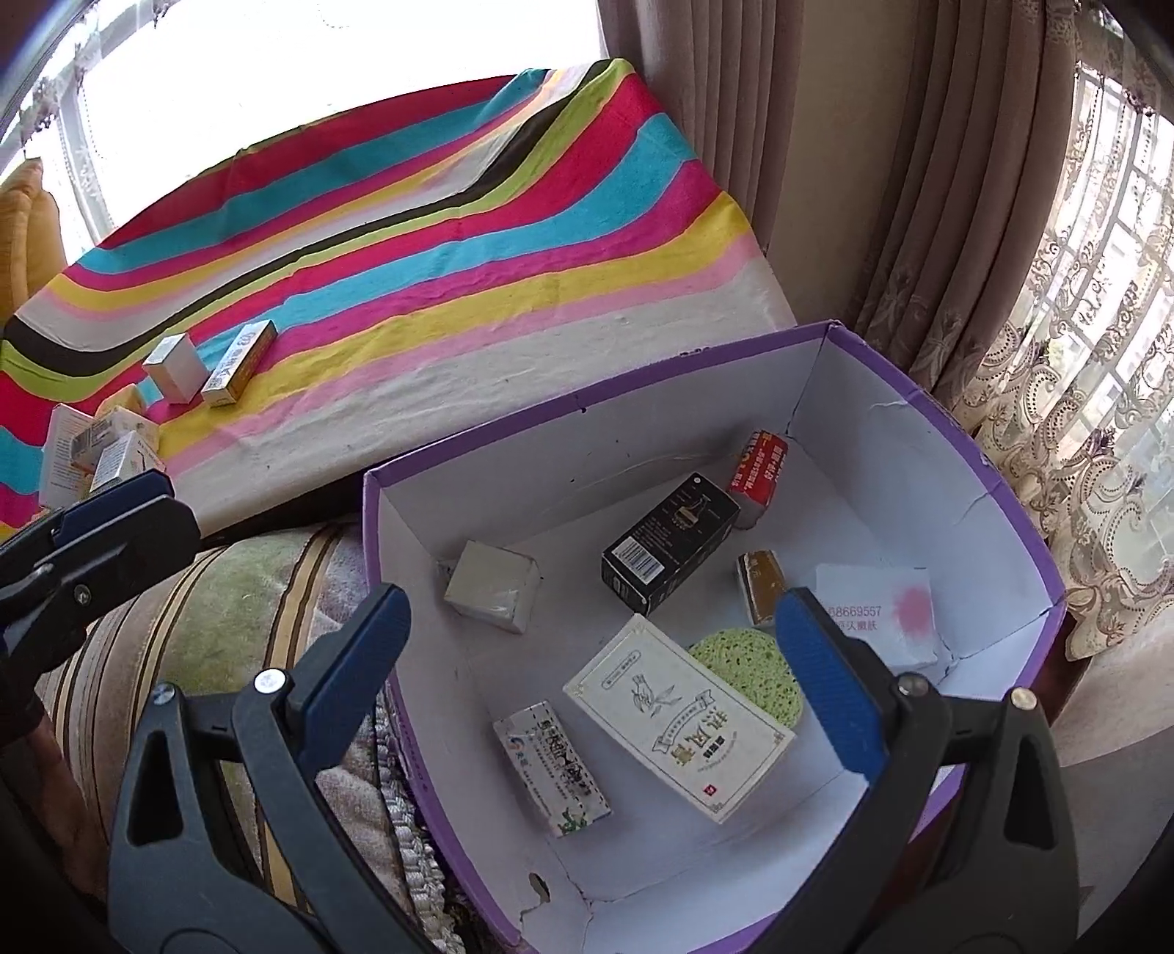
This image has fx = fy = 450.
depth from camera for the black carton ~24.4 cm
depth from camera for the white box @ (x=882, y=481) ~26.7 cm
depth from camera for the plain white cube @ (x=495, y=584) ~24.0 cm
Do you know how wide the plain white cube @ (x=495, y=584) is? ~4.8 cm
